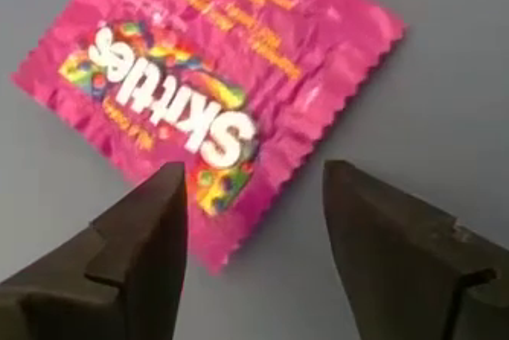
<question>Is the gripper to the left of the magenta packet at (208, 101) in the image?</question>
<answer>no</answer>
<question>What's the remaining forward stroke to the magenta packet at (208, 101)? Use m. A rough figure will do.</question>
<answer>0.02m</answer>
